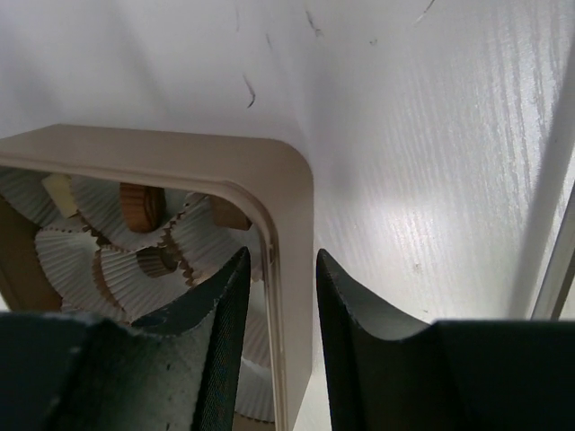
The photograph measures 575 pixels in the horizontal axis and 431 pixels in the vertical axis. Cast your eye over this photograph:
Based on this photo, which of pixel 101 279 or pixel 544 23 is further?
pixel 101 279

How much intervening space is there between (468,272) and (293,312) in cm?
8.7

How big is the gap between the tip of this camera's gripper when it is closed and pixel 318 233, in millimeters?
43

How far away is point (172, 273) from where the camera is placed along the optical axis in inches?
8.41

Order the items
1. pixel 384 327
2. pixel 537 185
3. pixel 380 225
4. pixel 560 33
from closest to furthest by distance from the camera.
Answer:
pixel 384 327 → pixel 560 33 → pixel 537 185 → pixel 380 225

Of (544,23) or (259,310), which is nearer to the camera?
(544,23)

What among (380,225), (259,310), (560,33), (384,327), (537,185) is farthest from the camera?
(259,310)

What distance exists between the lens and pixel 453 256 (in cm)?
16.8

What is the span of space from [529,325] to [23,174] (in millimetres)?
238

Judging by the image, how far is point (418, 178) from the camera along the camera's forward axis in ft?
0.52

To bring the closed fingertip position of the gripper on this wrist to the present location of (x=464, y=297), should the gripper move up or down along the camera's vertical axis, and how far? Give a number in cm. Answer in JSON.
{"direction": "down", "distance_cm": 2.4}

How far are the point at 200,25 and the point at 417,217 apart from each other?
0.435 ft

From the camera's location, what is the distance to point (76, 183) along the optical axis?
192 mm

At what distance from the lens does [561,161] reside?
136mm

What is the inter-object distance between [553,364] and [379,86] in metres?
0.13

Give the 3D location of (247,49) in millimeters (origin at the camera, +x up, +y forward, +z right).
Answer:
(73, 155, -18)

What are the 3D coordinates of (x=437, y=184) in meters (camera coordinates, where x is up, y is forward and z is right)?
(0.014, 0.155, 0.066)

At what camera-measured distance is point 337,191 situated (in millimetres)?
173

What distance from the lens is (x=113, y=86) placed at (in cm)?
18.7

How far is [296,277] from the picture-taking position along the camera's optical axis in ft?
0.52

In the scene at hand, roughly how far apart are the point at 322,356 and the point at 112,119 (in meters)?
0.17

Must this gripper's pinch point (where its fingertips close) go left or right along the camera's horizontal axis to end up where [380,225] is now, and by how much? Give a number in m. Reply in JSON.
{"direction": "right", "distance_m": 0.048}

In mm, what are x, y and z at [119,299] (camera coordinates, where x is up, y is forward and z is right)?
(-53, 221, -107)

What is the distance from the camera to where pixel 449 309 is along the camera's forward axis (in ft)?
0.60

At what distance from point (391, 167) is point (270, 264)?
7.2cm

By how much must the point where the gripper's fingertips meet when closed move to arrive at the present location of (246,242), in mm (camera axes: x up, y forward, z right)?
(3, 38, -20)

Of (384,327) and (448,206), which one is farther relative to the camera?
(448,206)
